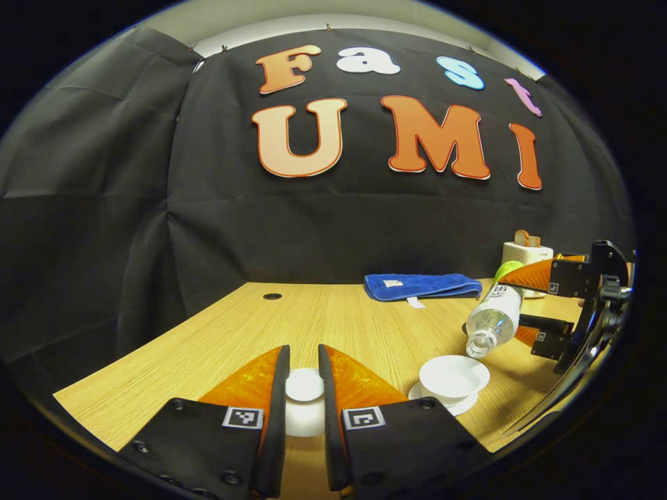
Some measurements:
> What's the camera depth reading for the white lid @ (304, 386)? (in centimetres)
9.4 centimeters
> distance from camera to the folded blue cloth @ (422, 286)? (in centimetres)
62.6 centimeters
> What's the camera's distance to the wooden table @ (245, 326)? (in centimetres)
40.7 centimeters
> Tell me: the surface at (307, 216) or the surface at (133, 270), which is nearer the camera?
the surface at (133, 270)
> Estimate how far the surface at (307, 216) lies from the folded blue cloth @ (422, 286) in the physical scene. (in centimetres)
43.7 centimeters
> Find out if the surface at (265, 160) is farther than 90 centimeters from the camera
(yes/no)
no
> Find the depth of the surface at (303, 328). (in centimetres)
42.7 centimeters
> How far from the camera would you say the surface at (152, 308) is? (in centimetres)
48.2 centimeters
